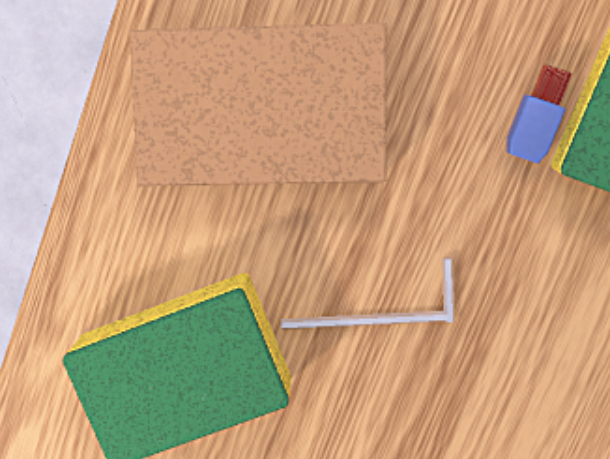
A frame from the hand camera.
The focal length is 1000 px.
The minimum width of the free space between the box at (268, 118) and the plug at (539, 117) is 5 centimetres.
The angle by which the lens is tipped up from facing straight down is 11°.
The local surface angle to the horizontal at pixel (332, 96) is 0°.
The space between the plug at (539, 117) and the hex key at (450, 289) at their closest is 5 centimetres.
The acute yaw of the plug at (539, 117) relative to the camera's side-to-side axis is 71°.
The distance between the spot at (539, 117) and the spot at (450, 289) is 9 centimetres.
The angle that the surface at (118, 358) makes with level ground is 0°.
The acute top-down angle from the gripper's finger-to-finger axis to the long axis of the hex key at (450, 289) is 4°.
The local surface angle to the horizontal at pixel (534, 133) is 0°.
